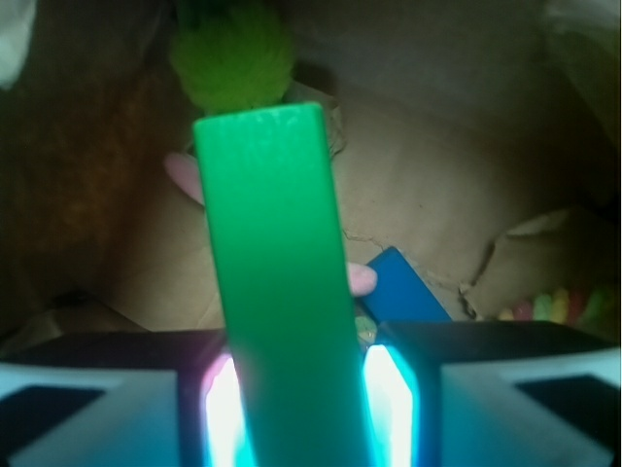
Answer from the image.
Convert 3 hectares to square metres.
30,000 square metres

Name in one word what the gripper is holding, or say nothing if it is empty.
Block

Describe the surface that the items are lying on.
Brown cardboard or paper

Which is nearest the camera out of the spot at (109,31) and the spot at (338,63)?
the spot at (109,31)

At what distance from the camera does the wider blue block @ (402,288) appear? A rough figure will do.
165 millimetres

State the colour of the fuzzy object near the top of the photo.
Yellow-green

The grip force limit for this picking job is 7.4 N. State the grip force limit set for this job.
The grip force limit is 7.4 N.

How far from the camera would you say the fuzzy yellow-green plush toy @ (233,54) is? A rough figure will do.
121 millimetres

